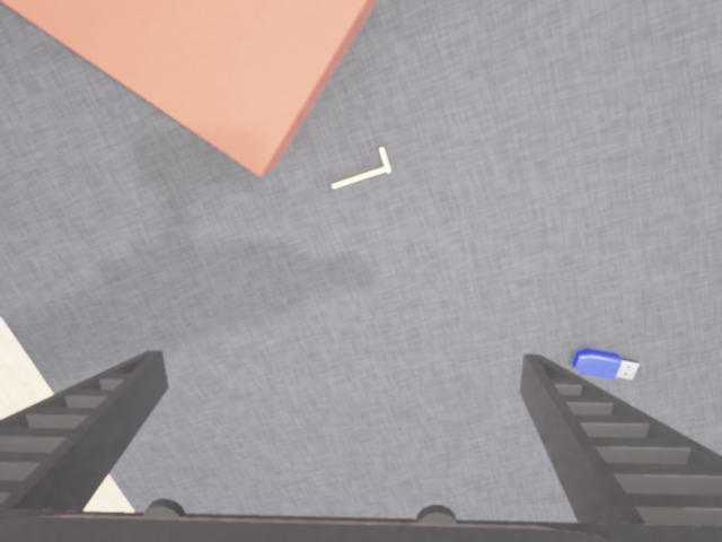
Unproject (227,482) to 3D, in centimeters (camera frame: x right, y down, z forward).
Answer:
(-10.4, 16.4, 36.6)

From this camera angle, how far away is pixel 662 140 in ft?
0.83

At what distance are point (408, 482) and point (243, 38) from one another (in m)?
0.31

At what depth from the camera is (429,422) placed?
33.2 cm

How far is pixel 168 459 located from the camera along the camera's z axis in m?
0.36

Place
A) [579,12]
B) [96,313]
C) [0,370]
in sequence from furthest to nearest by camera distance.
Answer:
1. [0,370]
2. [96,313]
3. [579,12]

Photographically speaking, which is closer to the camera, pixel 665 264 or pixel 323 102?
pixel 323 102

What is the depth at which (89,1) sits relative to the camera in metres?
0.21

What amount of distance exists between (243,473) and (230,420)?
0.05 m

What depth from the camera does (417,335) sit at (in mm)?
307

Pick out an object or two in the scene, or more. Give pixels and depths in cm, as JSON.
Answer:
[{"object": "plug", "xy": [604, 364], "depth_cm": 29.5}, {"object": "hex key", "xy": [368, 173], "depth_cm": 26.6}]

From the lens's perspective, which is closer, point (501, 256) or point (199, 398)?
point (501, 256)

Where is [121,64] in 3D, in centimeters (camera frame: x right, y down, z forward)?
(-11.3, -9.7, 22.2)

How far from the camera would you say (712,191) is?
10.28 inches

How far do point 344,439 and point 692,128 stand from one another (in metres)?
0.29

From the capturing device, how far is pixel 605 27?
0.23m

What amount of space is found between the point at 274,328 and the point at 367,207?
0.10 metres

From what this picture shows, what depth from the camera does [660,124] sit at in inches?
9.85
